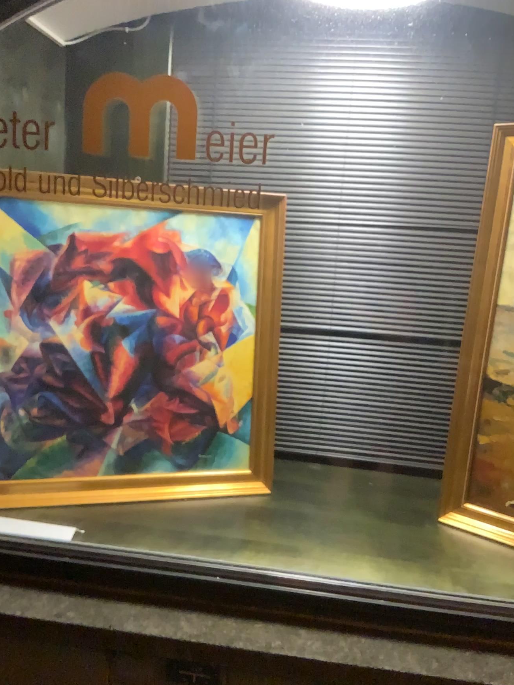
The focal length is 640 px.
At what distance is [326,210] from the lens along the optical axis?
1308 millimetres

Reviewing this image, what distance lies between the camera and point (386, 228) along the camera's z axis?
4.27 feet

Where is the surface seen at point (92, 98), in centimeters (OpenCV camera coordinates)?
(-34, -51, 133)

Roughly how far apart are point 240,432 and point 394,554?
507mm

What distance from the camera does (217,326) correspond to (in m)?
1.65

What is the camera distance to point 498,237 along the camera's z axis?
1267 mm

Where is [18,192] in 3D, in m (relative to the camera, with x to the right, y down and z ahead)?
(-0.51, -0.32, 1.37)

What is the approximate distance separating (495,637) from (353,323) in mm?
740

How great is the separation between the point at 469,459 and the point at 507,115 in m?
1.09

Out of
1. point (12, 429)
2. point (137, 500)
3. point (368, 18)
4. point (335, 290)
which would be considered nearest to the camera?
point (335, 290)

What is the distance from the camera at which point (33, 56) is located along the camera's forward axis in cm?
195

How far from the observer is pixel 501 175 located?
1246 millimetres

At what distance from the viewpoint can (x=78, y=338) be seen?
1.81 metres

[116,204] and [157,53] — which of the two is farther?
[157,53]

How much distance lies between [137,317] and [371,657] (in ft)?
3.22

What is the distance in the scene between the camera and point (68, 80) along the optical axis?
2.14 metres

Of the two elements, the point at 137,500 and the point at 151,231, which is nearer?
the point at 137,500

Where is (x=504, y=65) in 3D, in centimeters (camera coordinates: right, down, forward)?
(78, -87, 199)

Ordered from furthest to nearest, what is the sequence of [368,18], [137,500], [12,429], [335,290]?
[368,18] > [12,429] > [137,500] > [335,290]

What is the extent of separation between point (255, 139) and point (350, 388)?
784 millimetres

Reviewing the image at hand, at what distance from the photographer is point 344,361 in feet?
5.93

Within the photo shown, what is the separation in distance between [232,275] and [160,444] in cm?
52

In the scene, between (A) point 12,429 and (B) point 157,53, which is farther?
(B) point 157,53
